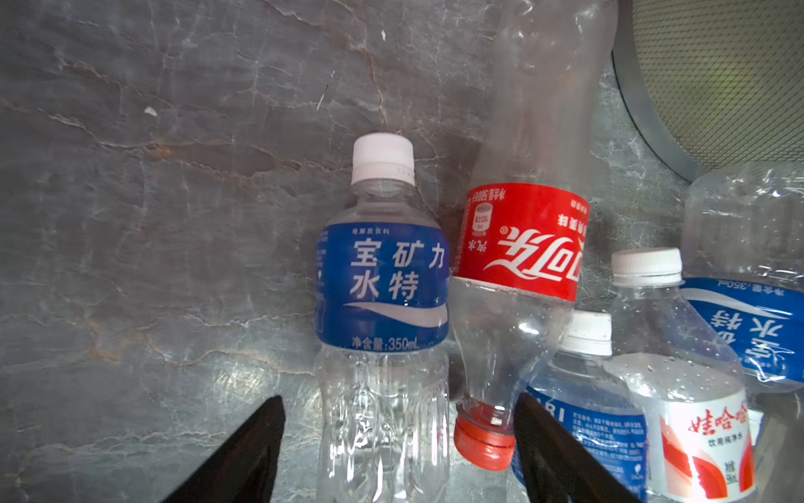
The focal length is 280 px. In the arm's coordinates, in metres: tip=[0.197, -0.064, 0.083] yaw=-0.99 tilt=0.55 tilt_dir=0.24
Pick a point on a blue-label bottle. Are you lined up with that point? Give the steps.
Blue-label bottle: at (382, 288)
Where the gripper would land: (385, 385)
Gap right in the picture: about -0.003 m
Gap up in the picture: about 0.038 m
Picture right, in the arm's axes = (cos(yaw), sin(yaw)) = (cos(-0.99), sin(-0.99)) = (0.549, -0.836)
Picture up, in the arm's axes = (-sin(yaw), cos(yaw)) = (0.836, 0.549)
Move = gap right * picture right + gap up * picture up = -0.003 * (0.549, -0.836) + 0.038 * (0.836, 0.549) = (0.030, 0.023) m
Goal = tip + move = (0.197, -0.064) + (0.030, 0.023) = (0.227, -0.041) m
Distance to move = sqrt(0.030^2 + 0.023^2) = 0.038 m
Lined up (within 0.02 m)? 0.038 >= 0.02, so no
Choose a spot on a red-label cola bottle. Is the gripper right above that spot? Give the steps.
Red-label cola bottle: at (520, 244)
Where the gripper would land: (385, 385)
Gap right in the picture: about 0.060 m
Gap up in the picture: about 0.055 m
Picture right, in the arm's axes = (cos(yaw), sin(yaw)) = (cos(-0.99), sin(-0.99)) = (0.549, -0.836)
Picture up, in the arm's axes = (-sin(yaw), cos(yaw)) = (0.836, 0.549)
Move = gap right * picture right + gap up * picture up = 0.060 * (0.549, -0.836) + 0.055 * (0.836, 0.549) = (0.079, -0.020) m
Goal = tip + move = (0.197, -0.064) + (0.079, -0.020) = (0.276, -0.084) m
Distance to move = sqrt(0.079^2 + (-0.020)^2) = 0.081 m
Lined up (within 0.02 m)? 0.081 >= 0.02, so no
